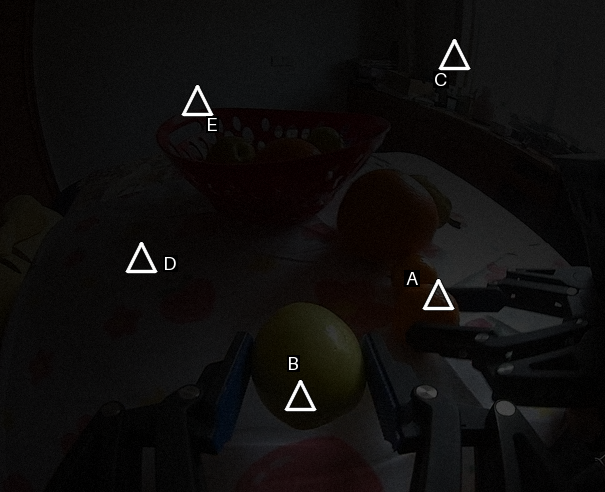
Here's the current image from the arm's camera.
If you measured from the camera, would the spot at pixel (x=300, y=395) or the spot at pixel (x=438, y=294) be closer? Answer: the spot at pixel (x=300, y=395)
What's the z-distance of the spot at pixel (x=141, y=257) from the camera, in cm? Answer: ~23.9 cm
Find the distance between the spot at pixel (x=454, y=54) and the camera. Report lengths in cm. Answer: ~138.3 cm
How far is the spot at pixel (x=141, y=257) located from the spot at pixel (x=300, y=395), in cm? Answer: ~22.4 cm
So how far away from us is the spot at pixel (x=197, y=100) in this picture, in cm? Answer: ~171.8 cm
